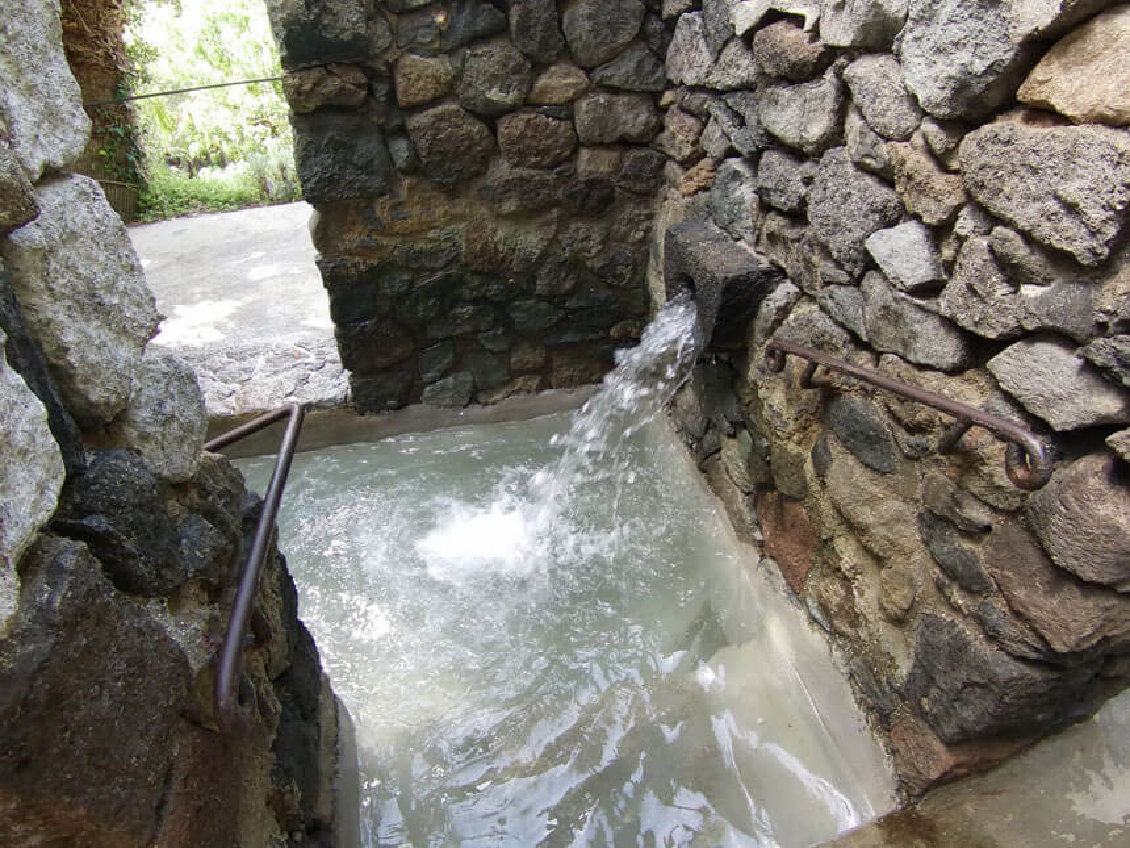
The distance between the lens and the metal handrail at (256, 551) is 1.49 m.
